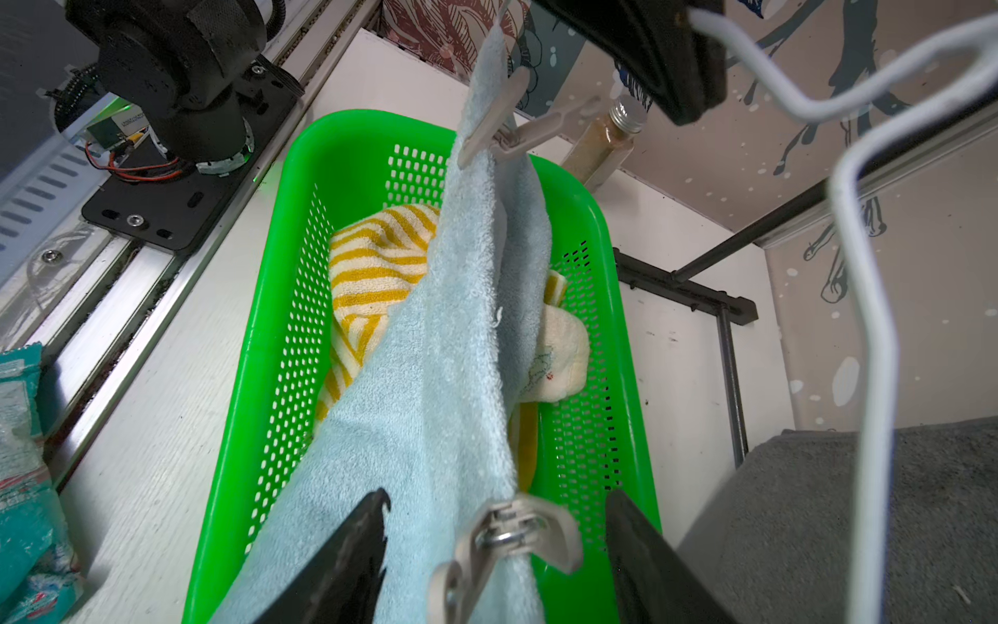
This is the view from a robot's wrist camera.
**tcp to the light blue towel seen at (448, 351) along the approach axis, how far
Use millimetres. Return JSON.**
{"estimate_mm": 78}

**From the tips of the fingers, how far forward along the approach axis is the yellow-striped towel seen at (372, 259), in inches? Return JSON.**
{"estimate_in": 6.9}

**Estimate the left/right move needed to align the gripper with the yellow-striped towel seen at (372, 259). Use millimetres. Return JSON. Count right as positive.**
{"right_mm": -91}

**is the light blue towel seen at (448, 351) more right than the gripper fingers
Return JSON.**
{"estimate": false}

